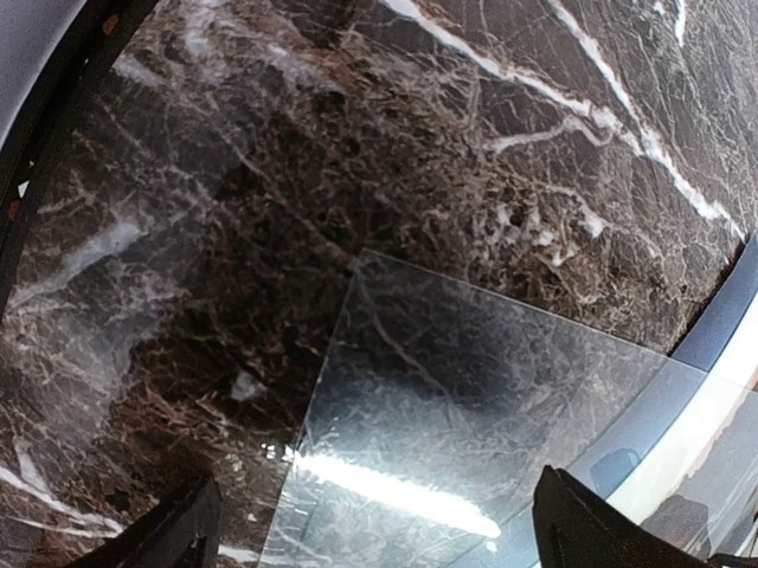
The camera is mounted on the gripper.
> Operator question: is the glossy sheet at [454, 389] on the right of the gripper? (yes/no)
Yes.
